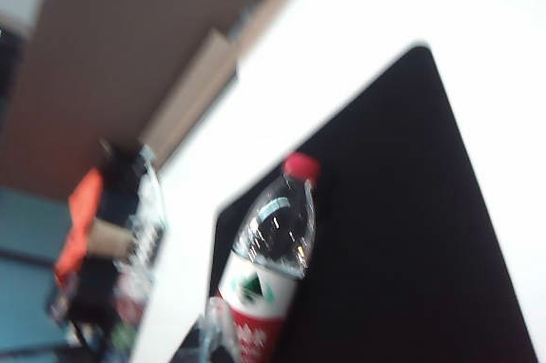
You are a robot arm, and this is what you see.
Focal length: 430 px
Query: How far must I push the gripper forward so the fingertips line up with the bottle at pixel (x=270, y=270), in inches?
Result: 7.6 inches
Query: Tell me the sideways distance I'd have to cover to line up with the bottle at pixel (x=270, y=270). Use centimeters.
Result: 2.4 centimeters to the right
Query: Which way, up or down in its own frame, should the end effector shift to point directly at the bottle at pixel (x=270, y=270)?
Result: down
